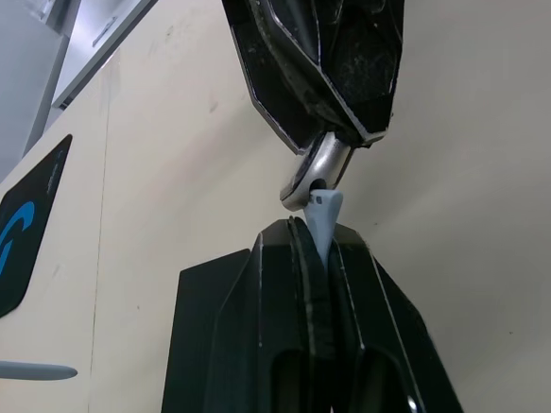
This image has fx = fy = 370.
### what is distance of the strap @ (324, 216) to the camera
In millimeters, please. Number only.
74

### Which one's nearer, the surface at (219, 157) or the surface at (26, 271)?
surface at (219, 157)

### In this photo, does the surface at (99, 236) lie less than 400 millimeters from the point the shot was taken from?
yes

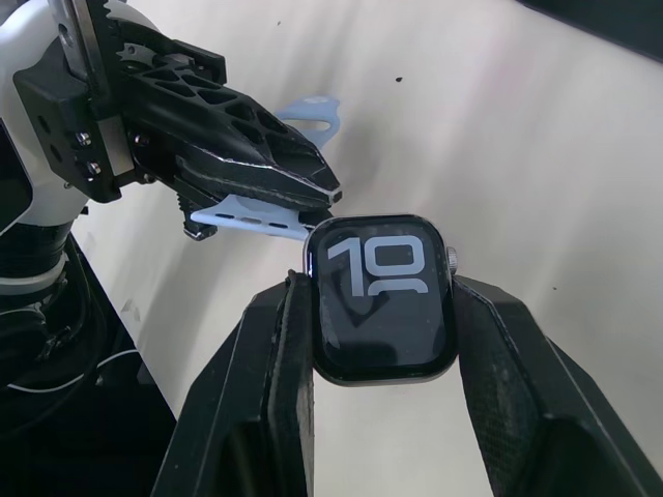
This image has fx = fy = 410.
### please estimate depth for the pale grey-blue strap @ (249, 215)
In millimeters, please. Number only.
114

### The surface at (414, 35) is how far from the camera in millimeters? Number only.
195

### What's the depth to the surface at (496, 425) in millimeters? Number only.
69

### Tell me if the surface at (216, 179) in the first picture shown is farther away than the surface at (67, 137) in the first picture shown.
no

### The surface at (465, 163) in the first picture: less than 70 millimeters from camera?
no

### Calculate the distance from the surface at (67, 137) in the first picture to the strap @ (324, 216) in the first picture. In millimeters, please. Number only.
577

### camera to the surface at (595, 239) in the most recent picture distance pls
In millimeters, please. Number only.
129

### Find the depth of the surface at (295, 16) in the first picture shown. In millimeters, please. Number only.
67

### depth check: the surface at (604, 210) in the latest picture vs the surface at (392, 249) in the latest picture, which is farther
surface at (604, 210) in the latest picture

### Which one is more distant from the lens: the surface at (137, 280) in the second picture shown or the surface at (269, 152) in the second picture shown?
surface at (137, 280) in the second picture shown

